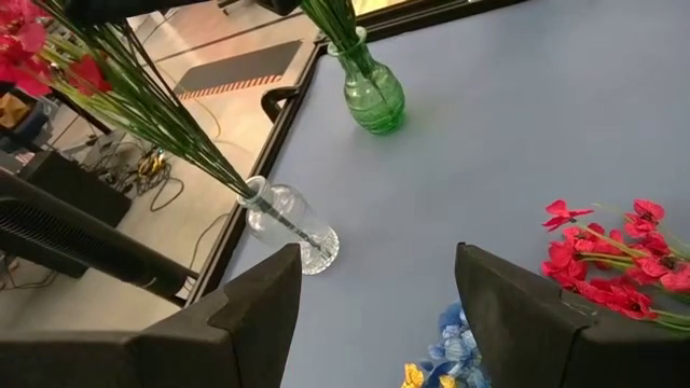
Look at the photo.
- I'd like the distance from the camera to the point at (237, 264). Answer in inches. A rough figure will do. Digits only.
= 18
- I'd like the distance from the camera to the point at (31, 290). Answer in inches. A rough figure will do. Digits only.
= 97
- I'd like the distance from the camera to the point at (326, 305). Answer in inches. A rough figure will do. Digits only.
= 15
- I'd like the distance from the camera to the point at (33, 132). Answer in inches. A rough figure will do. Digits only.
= 115
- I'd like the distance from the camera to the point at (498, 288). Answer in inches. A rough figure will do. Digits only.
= 3
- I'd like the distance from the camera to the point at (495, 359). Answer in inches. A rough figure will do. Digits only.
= 3
